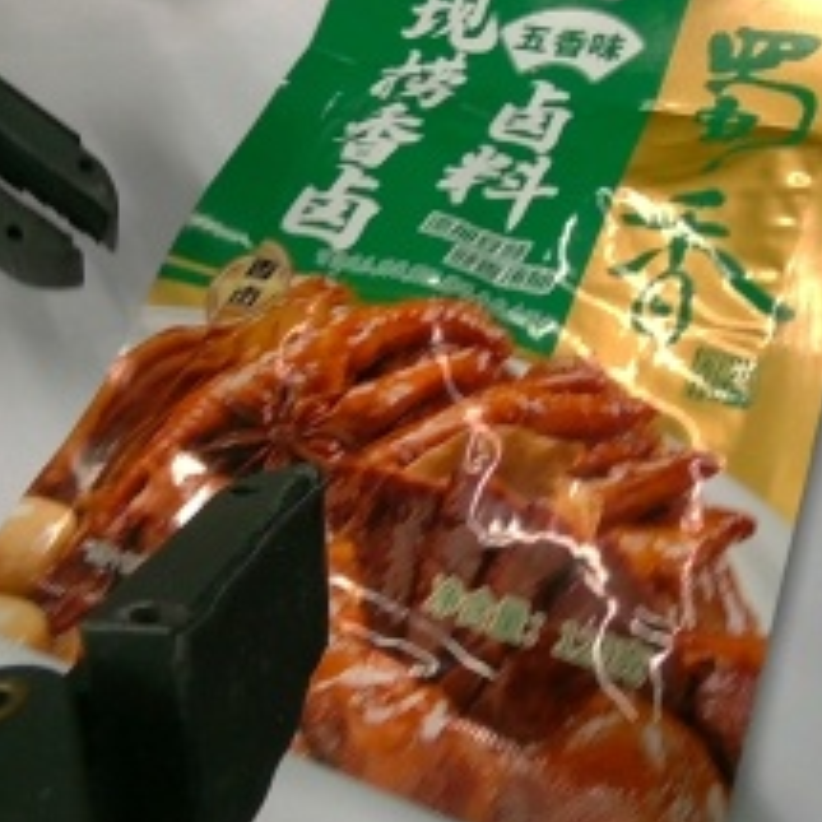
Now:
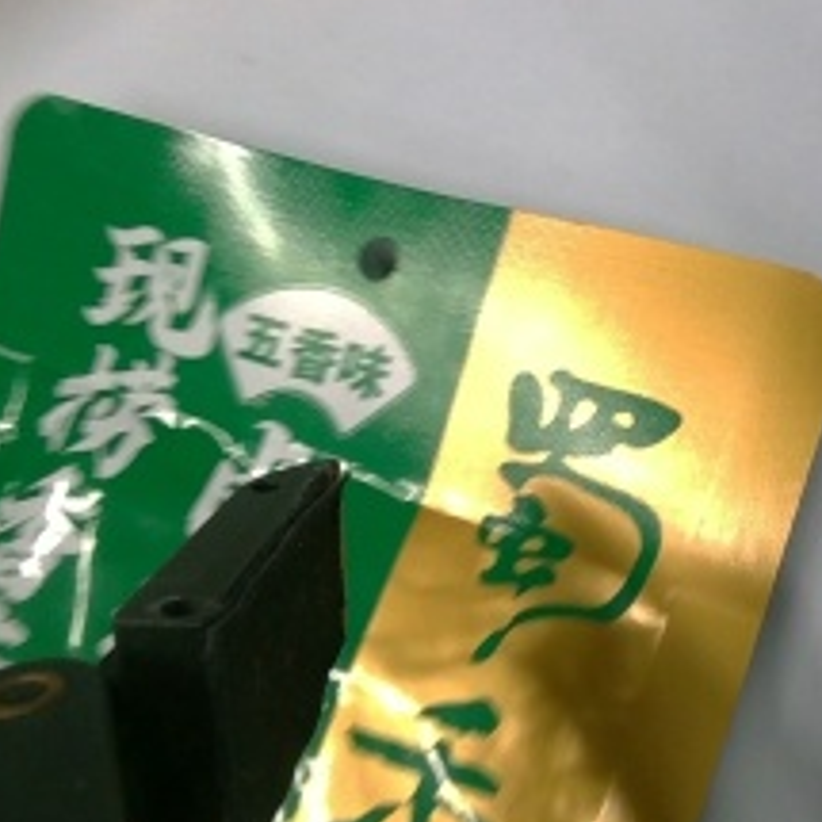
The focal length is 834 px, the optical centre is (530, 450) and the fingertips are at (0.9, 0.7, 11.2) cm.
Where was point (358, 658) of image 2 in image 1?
[621, 181]
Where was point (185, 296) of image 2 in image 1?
[475, 19]
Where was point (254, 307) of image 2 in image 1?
[525, 21]
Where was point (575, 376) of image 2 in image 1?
[752, 29]
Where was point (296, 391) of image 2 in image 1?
[558, 63]
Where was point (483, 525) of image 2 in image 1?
[696, 115]
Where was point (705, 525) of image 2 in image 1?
out of view
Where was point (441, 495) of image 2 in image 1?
[666, 104]
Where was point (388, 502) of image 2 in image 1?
[629, 113]
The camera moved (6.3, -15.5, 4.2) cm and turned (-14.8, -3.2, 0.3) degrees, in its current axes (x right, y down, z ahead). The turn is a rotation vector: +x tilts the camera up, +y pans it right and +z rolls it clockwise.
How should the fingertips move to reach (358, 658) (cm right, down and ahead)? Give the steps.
Same point in image 1: (621, 181)
Lens distortion: small
With the camera's turn undone = (621, 181) rotated by (14.8, 3.2, -0.3) degrees = (682, -89)
Parallax in y = -89 - 658 = -747 px
Pixels from centre = -89 - 450 = -539 px
Depth = (focal length * move down - pixels from centre * move ahead) / parallax = (834 * (-15.5) - (-539) * 4.2) / (-747) = (-12927 - (-2263.8)) / (-747) = -10663.2 / (-747) = 14.3 cm
Right of the camera = (x - centre x) * depth / focal length = (358 - 530) * 14.3 / 834 = -2.9 cm
Down from the camera = (y - centre y) * depth / focal length = (658 - 450) * 14.3 / 834 = 3.6 cm
From the fingertips = (right, down, depth) - fingertips = (-2.9, 3.6, 14.3) - (0.9, 0.7, 11.2) = (-3.8, 2.9, 3.1) cm
Is that point where the fingertips would close? no
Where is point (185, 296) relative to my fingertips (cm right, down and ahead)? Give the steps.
Same point in image 1: (475, 19)
Lens distortion: small
With the camera's turn undone = (475, 19) rotated by (14.8, 3.2, -0.3) degrees = (512, -302)
Parallax in y = -302 - 296 = -598 px
Pixels from centre = -302 - 450 = -752 px
Depth = (focal length * move down - pixels from centre * move ahead) / parallax = (834 * (-15.5) - (-752) * 4.2) / (-598) = (-12927 - (-3158.4)) / (-598) = -9768.6 / (-598) = 16.3 cm
Right of the camera = (x - centre x) * depth / focal length = (185 - 530) * 16.3 / 834 = -6.7 cm
Down from the camera = (y - centre y) * depth / focal length = (296 - 450) * 16.3 / 834 = -3.0 cm
From the fingertips = (right, down, depth) - fingertips = (-6.7, -3.0, 16.3) - (0.9, 0.7, 11.2) = (-7.6, -3.7, 5.1) cm
Is that point where the fingertips would close? no
